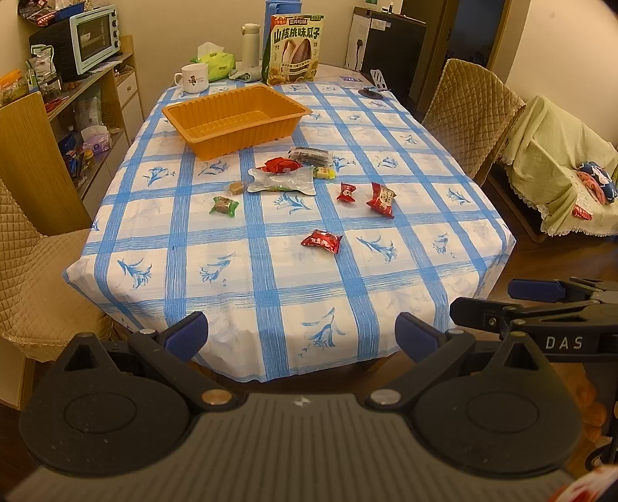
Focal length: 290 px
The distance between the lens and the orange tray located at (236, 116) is 0.652 m.
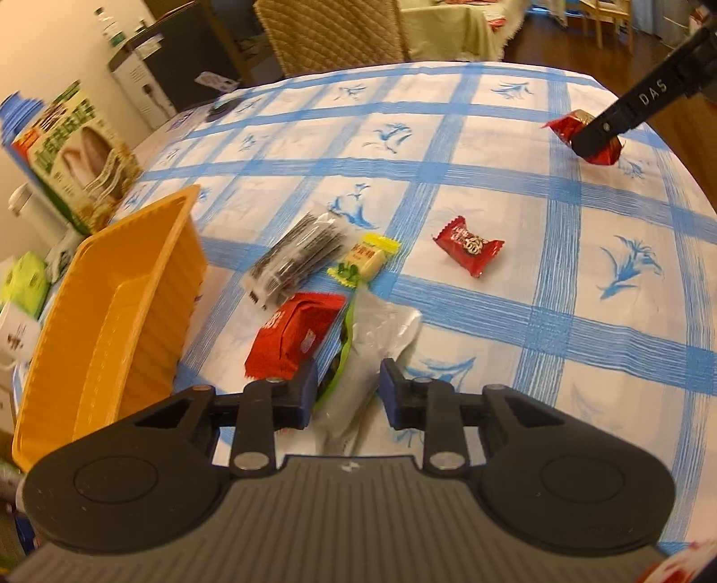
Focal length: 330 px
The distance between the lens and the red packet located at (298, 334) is 0.190 m.
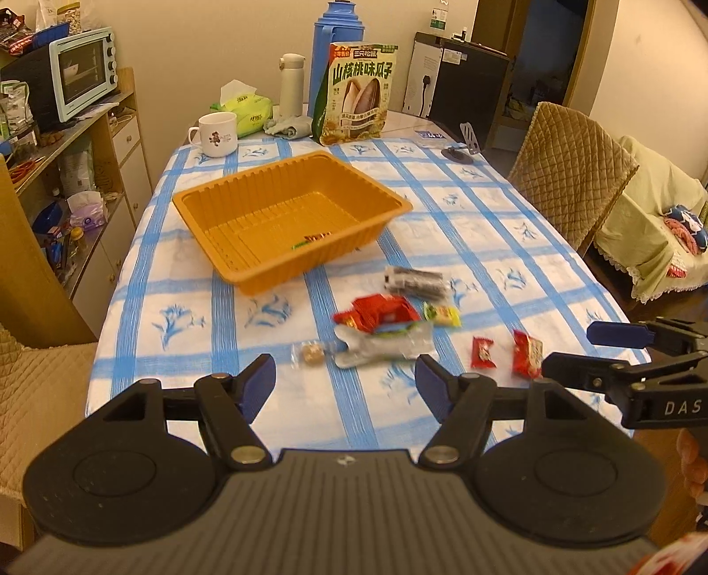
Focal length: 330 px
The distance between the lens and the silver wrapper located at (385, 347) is 0.328 m.
